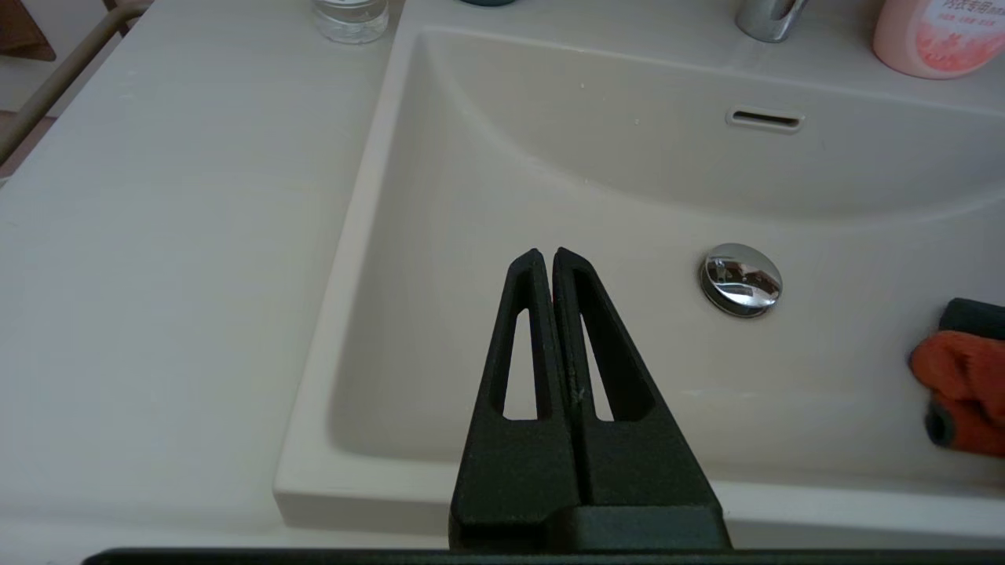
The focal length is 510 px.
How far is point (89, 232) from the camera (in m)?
0.34
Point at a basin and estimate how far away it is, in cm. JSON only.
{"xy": [598, 128], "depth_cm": 44.2}
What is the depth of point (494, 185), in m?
0.44
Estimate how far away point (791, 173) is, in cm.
46.2
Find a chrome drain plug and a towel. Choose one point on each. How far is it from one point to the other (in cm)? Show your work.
Chrome drain plug: at (738, 273), depth ≈ 44.0 cm
Towel: at (958, 359), depth ≈ 38.6 cm
Offset in the image plane ≈ 16.1 cm
Depth offset = 44.0 − 38.6 = 5.4 cm
Total distance = √(offset in the image plane² + depth offset²) = √(16.1² + 5.4²) = 17.0 cm
